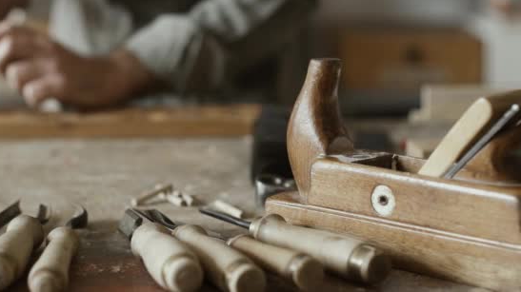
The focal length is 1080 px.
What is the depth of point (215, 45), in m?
1.683
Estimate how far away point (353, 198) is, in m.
0.932
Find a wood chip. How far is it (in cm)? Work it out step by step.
Position in the image: (150, 194)
Opposite edges: (130, 204), (171, 184)
Size in pixels = sqrt((171 - 130)**2 + (204 - 184)**2) = 46 px
Physical size ~ 4.7 cm
Distance = focal length * physical size / size in pixels = 1080 * 4.7 / 46 = 110.3 cm
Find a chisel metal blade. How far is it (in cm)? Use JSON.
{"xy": [1, 219], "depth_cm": 102.2}
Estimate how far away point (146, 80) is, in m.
1.683
